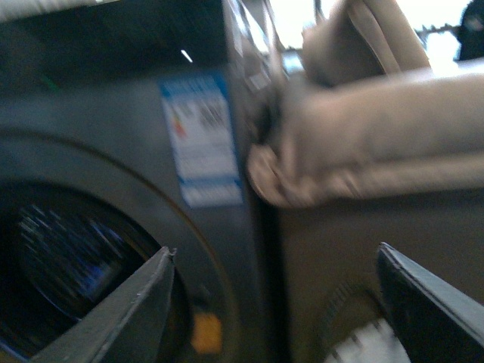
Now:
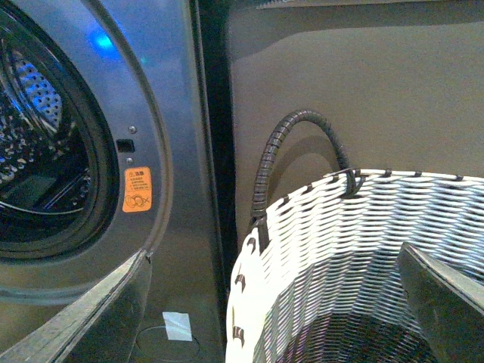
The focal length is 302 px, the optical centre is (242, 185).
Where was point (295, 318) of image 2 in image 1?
out of view
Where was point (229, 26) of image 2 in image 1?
[282, 215]
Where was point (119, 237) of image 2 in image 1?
out of view
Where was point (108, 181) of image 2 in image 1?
[183, 326]
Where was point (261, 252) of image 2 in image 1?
out of view
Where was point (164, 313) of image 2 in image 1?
out of view
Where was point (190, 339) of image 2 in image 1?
out of view
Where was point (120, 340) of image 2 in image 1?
on the gripper
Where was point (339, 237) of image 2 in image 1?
out of view
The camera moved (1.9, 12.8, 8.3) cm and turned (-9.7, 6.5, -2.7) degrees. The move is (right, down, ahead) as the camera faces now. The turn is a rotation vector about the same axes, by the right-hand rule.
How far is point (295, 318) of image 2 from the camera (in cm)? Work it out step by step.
Same point in image 1: out of view, so can't triangulate
Depth ~ 40.7 cm
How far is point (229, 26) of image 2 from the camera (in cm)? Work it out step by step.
Same point in image 1: (282, 215)
Lens distortion: small
With the camera's turn undone = (282, 215) rotated by (9.7, -6.5, 2.7) degrees = (247, 165)
Shift in y = 165 - 26 = 139 px
Pixels from centre = 165 - 185 = -20 px
Depth = (focal length * move down - pixels from centre * move ahead) / shift = (302 * 12.8 - (-20) * 8.3) / 139 = (3865.6 - (-166)) / 139 = 4031.6 / 139 = 29.0 cm
